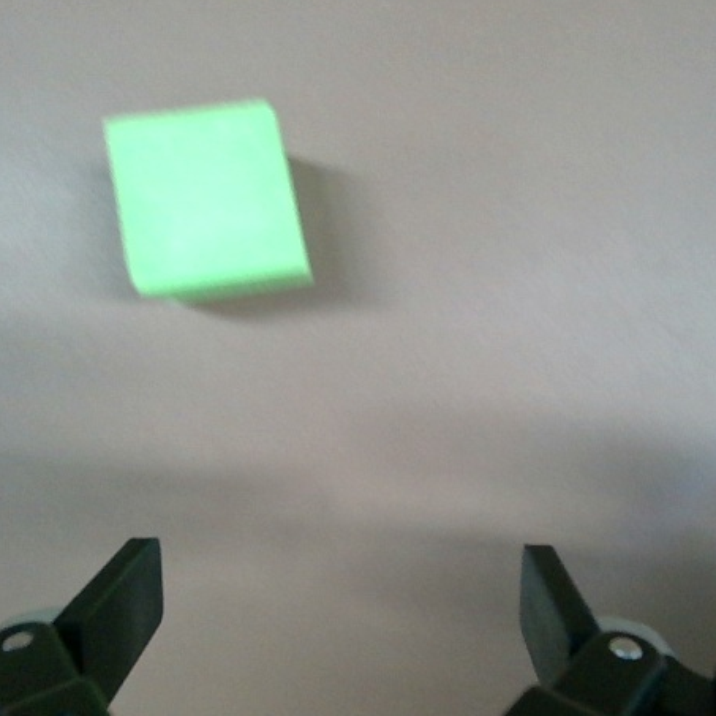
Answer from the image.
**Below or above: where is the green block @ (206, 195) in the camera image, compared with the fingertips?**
above

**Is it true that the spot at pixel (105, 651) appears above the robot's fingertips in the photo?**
no

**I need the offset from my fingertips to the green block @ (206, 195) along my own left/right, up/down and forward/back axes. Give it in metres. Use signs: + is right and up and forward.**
-0.051, 0.110, 0.061

